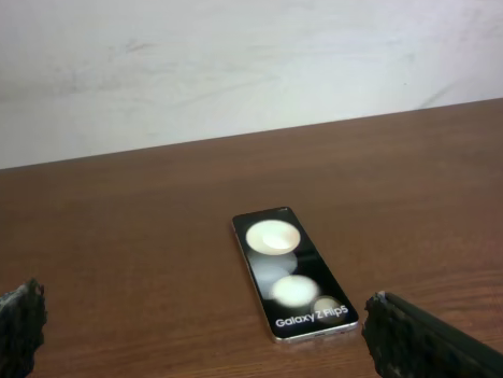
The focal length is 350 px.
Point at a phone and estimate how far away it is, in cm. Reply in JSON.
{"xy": [309, 308], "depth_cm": 28.7}
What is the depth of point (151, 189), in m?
0.499
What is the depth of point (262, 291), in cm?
30.8
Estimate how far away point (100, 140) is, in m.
0.601
